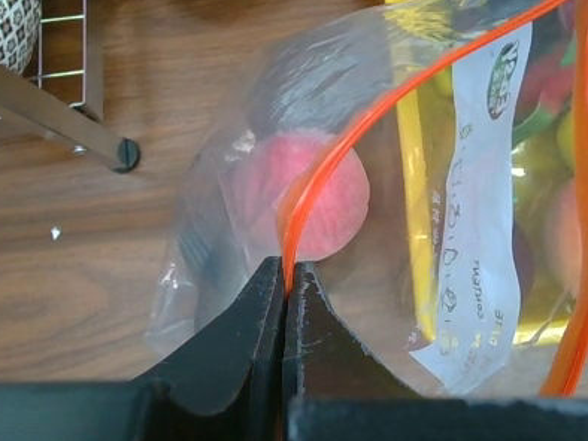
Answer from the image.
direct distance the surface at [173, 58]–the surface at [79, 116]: 9.7 centimetres
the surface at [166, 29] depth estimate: 39.4 centimetres
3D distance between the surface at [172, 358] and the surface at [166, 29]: 34.7 centimetres
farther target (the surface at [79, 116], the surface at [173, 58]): The surface at [173, 58]
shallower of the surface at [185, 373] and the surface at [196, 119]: The surface at [185, 373]
